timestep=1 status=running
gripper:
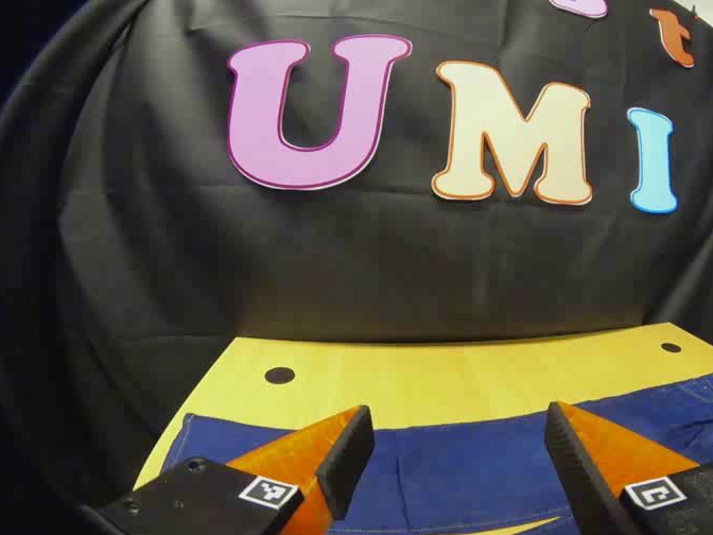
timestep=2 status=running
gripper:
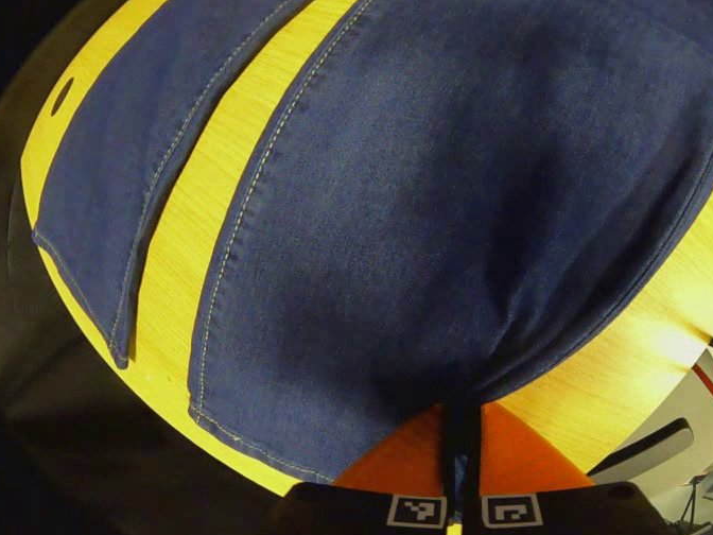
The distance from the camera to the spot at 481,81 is 94 millimetres.
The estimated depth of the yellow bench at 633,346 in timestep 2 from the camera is 89 millimetres.
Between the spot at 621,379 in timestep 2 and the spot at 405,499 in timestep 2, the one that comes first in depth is the spot at 405,499 in timestep 2.
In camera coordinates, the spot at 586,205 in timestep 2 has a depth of 88 millimetres.
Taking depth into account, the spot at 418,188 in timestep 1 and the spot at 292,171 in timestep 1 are 253 millimetres apart.
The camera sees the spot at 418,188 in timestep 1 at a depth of 635 millimetres.
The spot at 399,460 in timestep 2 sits 88 millimetres from the camera.
